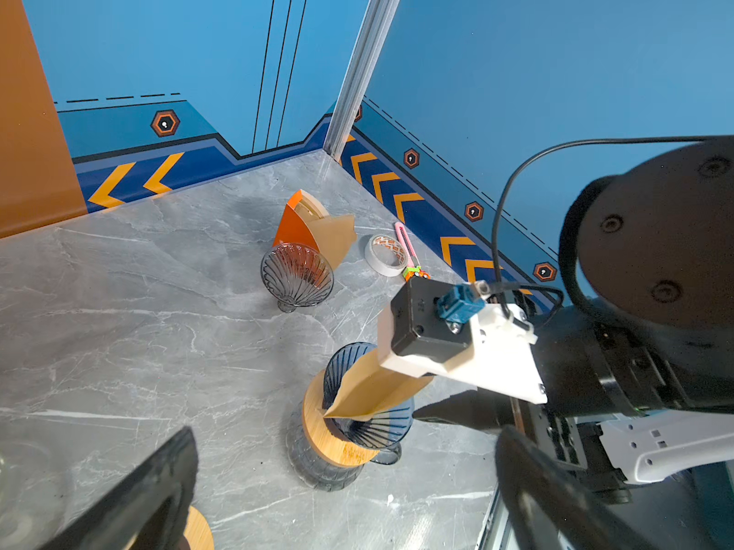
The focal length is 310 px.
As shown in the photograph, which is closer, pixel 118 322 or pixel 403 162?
pixel 118 322

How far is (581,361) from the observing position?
0.559 ft

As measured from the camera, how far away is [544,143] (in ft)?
2.021

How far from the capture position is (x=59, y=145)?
386mm

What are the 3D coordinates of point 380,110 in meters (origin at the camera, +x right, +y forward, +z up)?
(0.030, 0.773, 0.388)

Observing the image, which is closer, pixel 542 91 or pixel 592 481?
pixel 592 481

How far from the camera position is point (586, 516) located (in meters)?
0.067

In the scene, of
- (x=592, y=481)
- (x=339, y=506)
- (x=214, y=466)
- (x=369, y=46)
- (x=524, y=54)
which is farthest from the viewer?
(x=369, y=46)

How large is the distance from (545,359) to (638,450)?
32.7 cm

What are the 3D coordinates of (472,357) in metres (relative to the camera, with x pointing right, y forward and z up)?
(0.049, 0.149, -0.036)

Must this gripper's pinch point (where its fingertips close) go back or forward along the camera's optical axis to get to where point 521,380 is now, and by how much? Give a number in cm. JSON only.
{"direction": "forward", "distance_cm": 7.4}

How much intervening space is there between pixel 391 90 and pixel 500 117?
26.1 cm

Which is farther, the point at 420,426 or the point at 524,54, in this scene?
the point at 524,54

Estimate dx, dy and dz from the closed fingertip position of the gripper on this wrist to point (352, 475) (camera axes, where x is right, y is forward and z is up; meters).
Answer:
(-0.012, 0.278, -0.174)

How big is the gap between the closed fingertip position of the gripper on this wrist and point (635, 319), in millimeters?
100

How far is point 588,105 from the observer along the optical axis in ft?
1.840

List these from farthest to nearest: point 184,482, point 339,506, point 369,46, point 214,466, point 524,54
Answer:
point 369,46
point 524,54
point 339,506
point 214,466
point 184,482

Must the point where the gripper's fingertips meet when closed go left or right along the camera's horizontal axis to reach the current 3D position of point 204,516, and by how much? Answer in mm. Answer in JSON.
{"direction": "left", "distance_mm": 167}

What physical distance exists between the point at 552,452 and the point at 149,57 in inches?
23.30

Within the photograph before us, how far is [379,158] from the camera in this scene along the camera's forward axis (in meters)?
0.826

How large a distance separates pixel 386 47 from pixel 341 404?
74.7 centimetres

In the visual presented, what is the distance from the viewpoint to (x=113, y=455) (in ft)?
1.037

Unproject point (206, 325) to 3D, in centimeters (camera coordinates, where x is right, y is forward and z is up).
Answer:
(-23.3, 43.4, -6.7)

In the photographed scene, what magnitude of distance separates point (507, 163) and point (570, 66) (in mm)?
175

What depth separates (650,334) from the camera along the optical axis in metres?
0.112

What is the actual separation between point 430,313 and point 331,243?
1.232ft

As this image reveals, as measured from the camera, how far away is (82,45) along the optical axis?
342 mm
